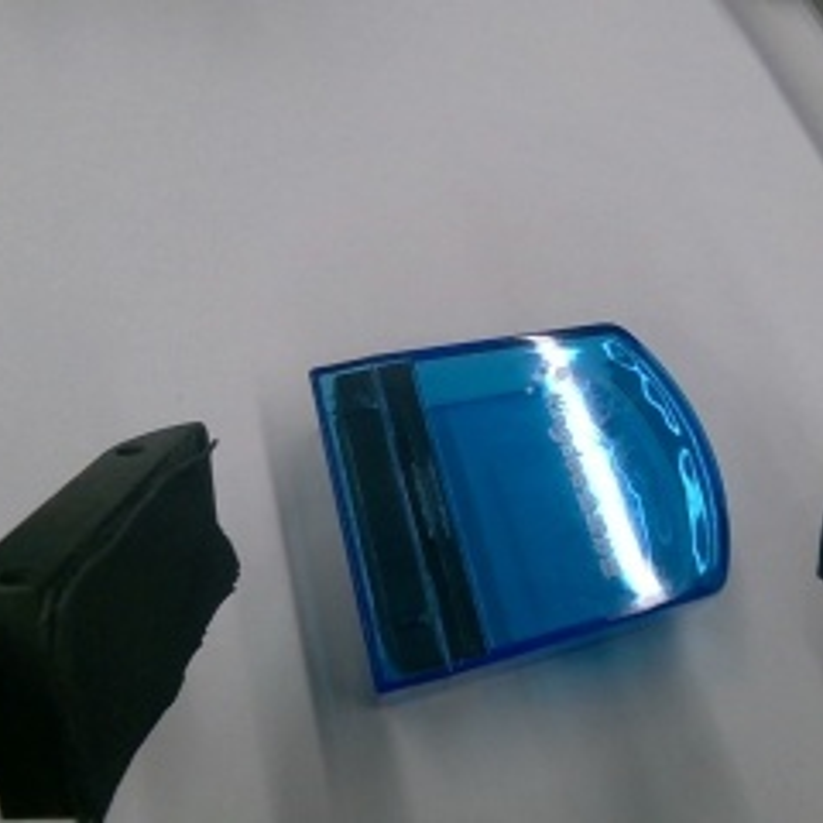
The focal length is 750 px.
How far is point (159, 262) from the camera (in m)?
0.15
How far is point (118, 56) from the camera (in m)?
0.17
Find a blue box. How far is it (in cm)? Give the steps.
Location: (519, 498)
Edge pixels: (345, 531), (714, 457)
Size in the image = √((714 - 345)² + (531 - 457)²) = 376 px
Physical size ≈ 5.8 cm
Depth = focal length × physical size / size in the image = 750 × 5.8 / 376 = 11.6 cm
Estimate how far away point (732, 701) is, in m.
0.12
